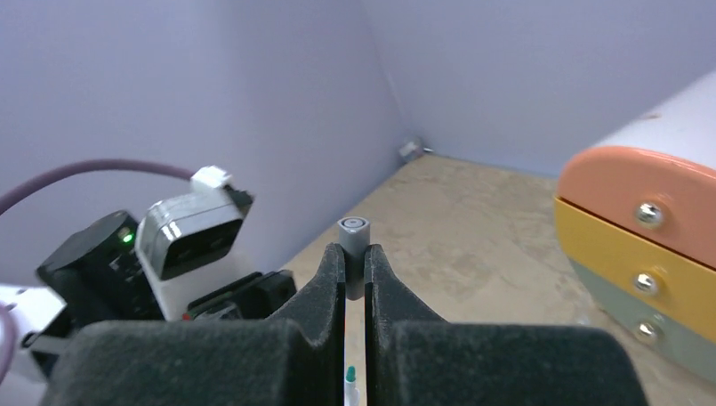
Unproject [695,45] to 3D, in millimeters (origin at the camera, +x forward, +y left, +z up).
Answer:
(440, -390, 181)

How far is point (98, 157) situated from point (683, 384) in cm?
82.9

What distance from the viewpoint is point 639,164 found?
0.949 feet

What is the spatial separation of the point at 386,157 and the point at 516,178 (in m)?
0.336

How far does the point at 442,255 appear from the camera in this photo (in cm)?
64.9

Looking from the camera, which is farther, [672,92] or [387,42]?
[387,42]

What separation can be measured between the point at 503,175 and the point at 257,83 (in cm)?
51.2

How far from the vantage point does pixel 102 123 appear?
2.028 ft

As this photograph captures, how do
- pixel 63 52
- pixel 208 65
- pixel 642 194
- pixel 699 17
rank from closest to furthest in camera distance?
1. pixel 642 194
2. pixel 699 17
3. pixel 63 52
4. pixel 208 65

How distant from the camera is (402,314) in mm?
80

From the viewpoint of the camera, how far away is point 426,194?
2.653 ft

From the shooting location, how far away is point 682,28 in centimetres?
43.9

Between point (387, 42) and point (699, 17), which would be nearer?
point (699, 17)

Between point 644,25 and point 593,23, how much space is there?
0.060 m

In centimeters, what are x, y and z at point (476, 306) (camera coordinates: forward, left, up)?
(54.2, -16.8, -14.7)

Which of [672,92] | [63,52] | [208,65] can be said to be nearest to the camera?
[672,92]

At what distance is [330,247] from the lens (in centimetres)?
13.5

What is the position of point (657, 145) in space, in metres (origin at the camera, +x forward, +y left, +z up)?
(0.282, -0.223, 0.043)

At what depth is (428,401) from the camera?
1.19 inches

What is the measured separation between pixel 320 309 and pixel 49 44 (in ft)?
2.302

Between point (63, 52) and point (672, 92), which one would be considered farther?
point (63, 52)

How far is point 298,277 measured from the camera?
0.767m

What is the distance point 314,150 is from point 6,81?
508 mm
